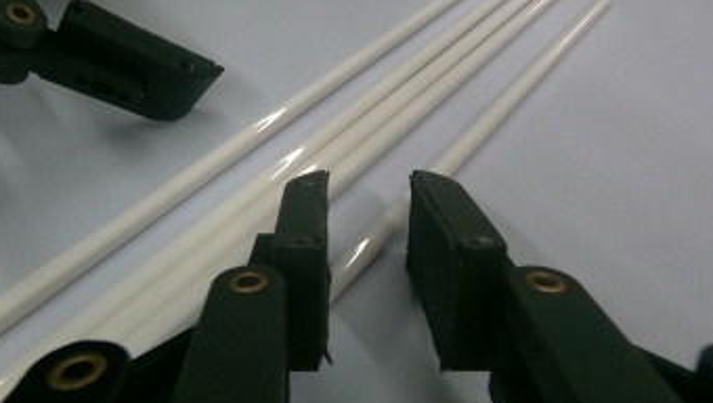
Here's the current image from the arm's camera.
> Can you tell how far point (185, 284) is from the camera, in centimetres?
11.0cm.
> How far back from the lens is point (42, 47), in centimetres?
9.8cm.
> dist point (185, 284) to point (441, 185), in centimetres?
6.6cm.
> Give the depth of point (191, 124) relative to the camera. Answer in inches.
5.3in.
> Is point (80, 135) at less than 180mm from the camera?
Yes.
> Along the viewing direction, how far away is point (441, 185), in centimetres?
9.0cm.
